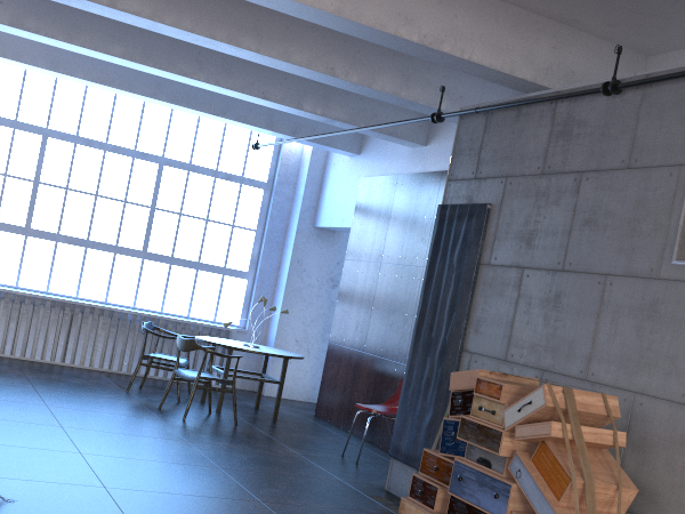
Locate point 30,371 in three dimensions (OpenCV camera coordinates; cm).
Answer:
(-367, 137, 1225)

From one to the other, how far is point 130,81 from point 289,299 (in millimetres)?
3820

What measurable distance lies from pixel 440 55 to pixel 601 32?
4.36ft

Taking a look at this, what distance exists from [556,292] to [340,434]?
17.7 ft

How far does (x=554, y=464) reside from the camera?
17.7 feet

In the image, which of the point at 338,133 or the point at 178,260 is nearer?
the point at 338,133

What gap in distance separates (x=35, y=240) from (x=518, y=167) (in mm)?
8065

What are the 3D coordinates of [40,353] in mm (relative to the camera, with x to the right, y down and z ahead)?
(-3896, 1265, 13436)

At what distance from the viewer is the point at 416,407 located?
835cm

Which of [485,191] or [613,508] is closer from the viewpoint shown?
[613,508]

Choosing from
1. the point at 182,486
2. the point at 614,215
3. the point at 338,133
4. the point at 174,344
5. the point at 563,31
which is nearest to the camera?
the point at 614,215

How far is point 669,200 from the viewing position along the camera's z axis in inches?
236

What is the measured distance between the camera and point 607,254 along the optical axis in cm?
645

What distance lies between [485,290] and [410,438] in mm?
1478

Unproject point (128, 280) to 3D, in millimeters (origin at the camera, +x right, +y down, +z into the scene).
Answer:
(-2917, 335, 14176)

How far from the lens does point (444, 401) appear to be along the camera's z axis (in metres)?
7.95

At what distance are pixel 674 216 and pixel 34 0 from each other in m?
6.78

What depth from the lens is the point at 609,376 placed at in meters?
6.17

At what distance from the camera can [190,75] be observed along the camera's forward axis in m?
10.7

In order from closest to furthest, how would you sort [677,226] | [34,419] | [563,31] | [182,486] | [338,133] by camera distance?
[677,226] → [182,486] → [563,31] → [34,419] → [338,133]

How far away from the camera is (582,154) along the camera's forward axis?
6.95 metres

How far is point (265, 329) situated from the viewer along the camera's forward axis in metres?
14.8

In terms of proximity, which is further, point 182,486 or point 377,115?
point 377,115
